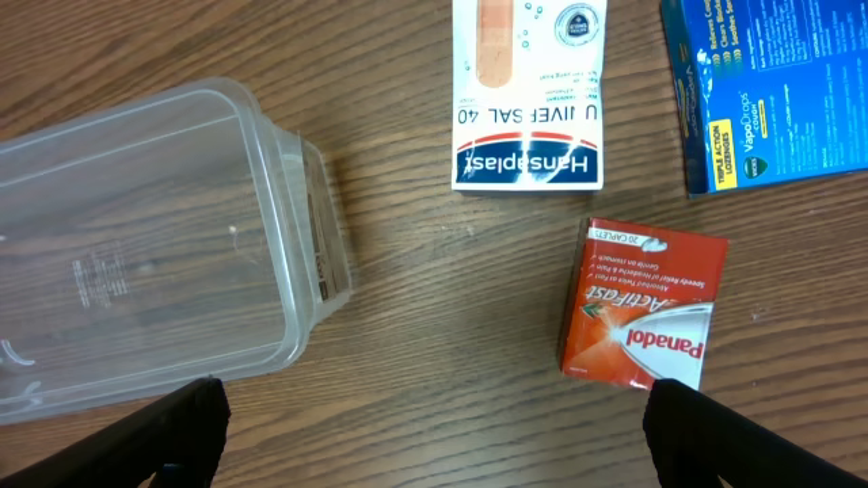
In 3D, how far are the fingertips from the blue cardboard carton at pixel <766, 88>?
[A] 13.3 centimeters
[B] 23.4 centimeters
[B] 23.4 centimeters
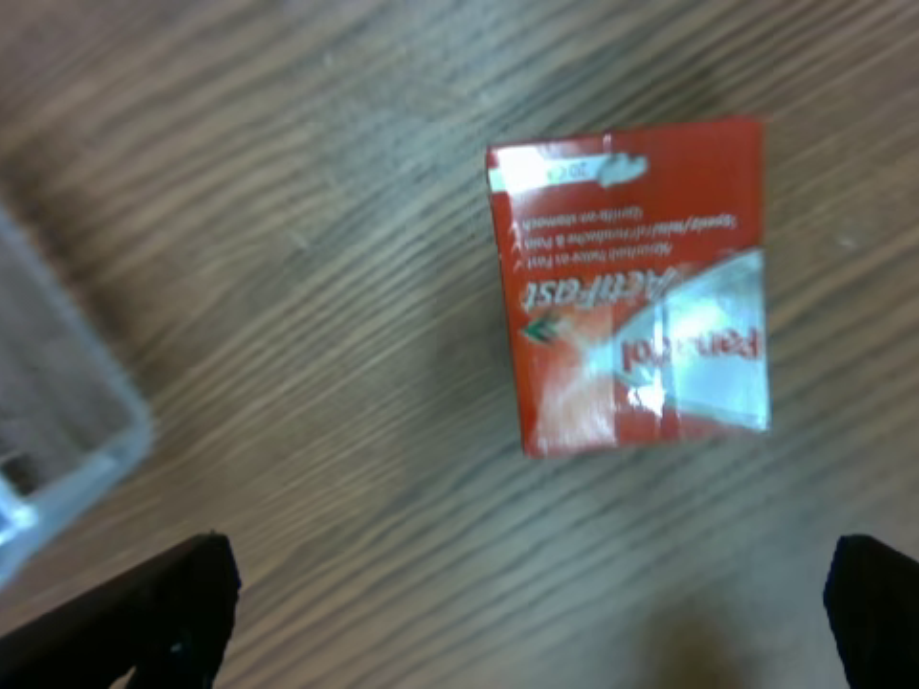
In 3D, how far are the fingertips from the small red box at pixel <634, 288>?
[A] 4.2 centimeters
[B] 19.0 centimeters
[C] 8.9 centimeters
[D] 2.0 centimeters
[C] 8.9 centimeters
